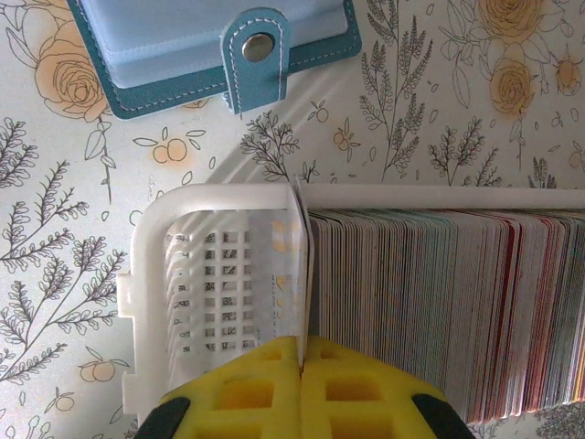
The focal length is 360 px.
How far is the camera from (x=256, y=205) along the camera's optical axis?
116 mm

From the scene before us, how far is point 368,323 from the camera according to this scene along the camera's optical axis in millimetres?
118

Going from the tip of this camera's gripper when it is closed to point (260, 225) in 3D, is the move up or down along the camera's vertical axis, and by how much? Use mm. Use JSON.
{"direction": "up", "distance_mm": 33}

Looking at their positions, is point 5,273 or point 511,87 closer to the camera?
point 5,273

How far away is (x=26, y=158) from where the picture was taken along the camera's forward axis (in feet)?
0.428

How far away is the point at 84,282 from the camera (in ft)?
0.473

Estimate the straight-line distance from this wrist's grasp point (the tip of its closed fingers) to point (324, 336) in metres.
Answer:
0.021

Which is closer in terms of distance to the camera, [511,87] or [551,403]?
[551,403]

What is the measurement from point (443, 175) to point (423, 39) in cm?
6.5

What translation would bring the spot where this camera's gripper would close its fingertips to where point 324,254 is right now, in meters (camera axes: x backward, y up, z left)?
(-0.015, 0.025, -0.008)

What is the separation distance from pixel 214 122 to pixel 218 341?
0.319 feet

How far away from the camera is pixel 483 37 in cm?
17.3

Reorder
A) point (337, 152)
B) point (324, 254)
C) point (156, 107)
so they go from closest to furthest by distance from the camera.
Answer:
point (324, 254) < point (156, 107) < point (337, 152)

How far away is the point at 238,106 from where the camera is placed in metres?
0.132

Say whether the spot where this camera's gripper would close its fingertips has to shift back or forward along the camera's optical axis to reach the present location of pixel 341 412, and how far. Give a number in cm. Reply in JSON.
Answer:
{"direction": "back", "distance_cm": 3.4}

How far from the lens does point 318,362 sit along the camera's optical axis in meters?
0.076

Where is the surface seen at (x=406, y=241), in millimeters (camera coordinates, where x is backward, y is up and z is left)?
(-116, -7, -36)

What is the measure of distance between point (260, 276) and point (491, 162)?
0.136 metres

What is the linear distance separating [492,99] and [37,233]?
21.6 cm

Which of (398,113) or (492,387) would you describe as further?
(398,113)

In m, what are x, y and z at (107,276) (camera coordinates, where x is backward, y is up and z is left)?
(-0.146, -0.024, 0.078)

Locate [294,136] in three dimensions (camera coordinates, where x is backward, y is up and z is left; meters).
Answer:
(-0.157, 0.036, 0.000)

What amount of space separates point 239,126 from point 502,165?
142 millimetres

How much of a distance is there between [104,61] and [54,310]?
0.099 m

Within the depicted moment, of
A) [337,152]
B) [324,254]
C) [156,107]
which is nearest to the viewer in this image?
[324,254]

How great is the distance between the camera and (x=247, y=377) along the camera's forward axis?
0.071 metres

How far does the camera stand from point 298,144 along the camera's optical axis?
0.518ft
